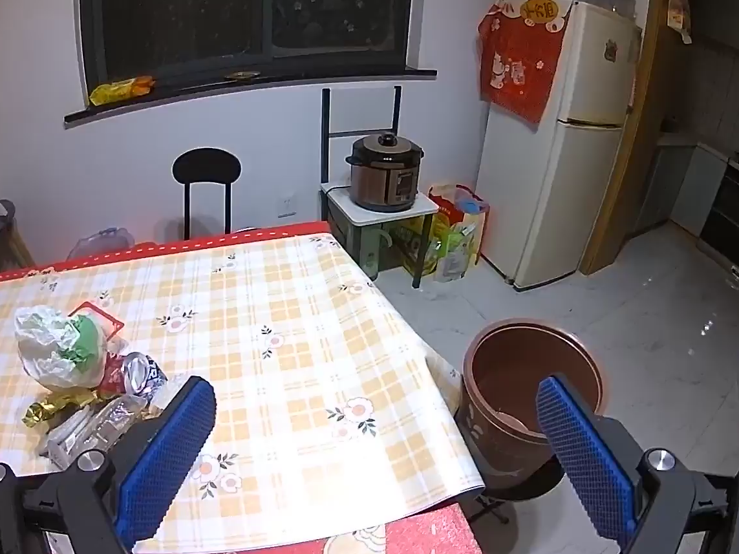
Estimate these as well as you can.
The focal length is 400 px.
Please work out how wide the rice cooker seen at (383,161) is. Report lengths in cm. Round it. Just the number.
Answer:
26
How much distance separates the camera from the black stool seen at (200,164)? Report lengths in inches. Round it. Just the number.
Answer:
46
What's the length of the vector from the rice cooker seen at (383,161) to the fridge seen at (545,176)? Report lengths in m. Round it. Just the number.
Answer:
0.70
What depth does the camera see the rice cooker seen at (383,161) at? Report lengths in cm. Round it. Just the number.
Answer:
143
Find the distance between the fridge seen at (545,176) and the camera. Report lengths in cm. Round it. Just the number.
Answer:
155
